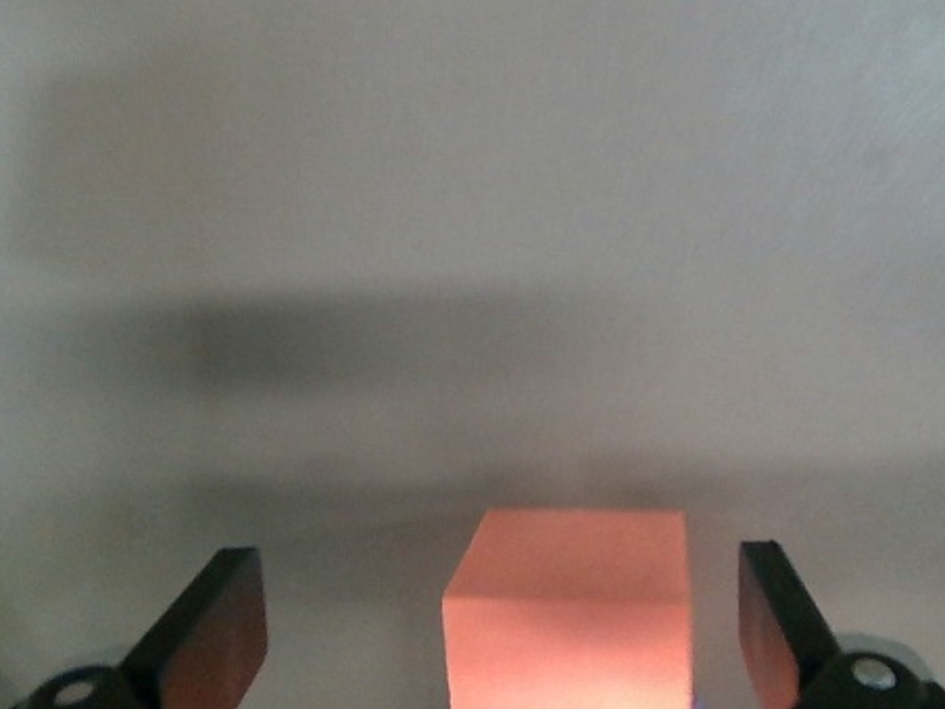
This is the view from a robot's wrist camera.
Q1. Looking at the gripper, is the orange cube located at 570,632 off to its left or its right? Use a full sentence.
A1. The side of the gripper that the orange cube located at 570,632 is on is the right.

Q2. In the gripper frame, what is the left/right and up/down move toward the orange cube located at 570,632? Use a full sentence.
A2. To center the orange cube located at 570,632 on the tool axis, the gripper moves 0.6 in to the right and 1.4 in down.

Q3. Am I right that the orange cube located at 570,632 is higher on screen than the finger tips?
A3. No.

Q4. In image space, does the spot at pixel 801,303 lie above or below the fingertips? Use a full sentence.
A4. In the photo, the spot at pixel 801,303 is above the fingertips.

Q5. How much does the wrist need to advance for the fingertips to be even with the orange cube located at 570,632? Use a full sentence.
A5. Along the gripper's pointing direction, the orange cube located at 570,632 lies ahead of the fingertips by 1.2 in.

